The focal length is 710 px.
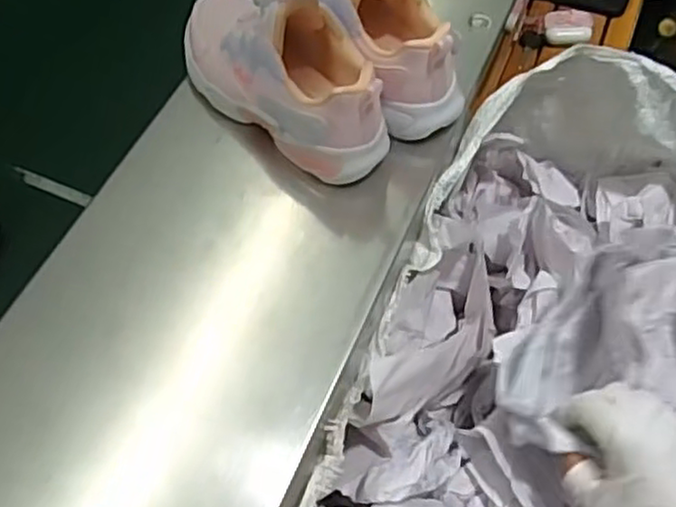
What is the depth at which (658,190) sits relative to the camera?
0.621 meters

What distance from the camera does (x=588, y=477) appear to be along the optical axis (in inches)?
17.98

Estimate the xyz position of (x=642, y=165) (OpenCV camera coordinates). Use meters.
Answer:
(0.291, -0.085, 0.685)

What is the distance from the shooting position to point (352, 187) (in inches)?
21.88

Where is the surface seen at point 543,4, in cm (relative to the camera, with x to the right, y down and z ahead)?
(27.8, -33.7, 95.3)

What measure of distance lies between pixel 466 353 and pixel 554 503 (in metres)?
0.123

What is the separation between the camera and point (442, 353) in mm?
525

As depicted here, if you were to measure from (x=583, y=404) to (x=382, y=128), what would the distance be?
9.36 inches

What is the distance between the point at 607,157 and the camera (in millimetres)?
674

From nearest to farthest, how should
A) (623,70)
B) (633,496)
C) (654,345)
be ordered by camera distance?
(633,496) → (654,345) → (623,70)

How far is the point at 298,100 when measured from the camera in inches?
20.00

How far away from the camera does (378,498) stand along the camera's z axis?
1.624 ft

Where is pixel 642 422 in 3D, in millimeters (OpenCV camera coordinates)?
(182, 100, 438)

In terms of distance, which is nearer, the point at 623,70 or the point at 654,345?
the point at 654,345

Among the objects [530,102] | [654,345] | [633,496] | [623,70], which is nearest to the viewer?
[633,496]

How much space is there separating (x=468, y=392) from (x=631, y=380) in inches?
6.27

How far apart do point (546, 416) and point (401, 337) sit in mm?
123

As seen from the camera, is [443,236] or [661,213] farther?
[661,213]

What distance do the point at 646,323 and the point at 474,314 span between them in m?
0.134

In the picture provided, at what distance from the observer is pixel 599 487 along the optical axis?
0.448 metres

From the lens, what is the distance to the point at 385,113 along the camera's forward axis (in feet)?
1.787

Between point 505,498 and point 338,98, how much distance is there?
12.31 inches

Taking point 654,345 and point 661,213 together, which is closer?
point 654,345
